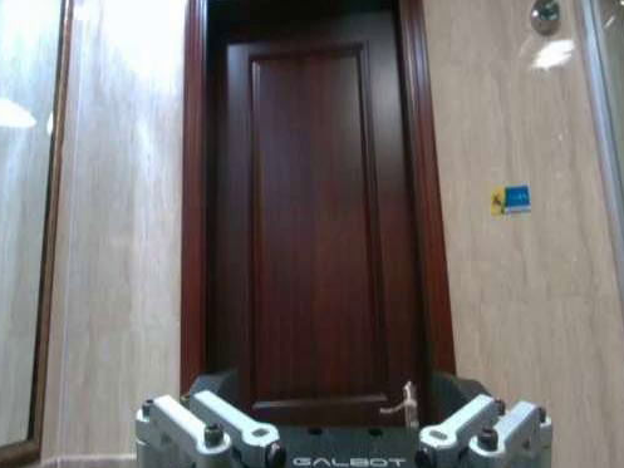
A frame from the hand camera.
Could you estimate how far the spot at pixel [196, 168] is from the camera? 125.4 cm or so.
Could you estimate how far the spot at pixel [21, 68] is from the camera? 137.3 cm or so.
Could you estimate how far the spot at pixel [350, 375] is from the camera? 123.0 cm or so.
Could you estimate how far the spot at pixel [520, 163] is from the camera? 121.8 cm or so.
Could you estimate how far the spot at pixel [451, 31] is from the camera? 130.5 cm or so.
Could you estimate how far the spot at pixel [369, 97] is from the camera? 138.1 cm or so.
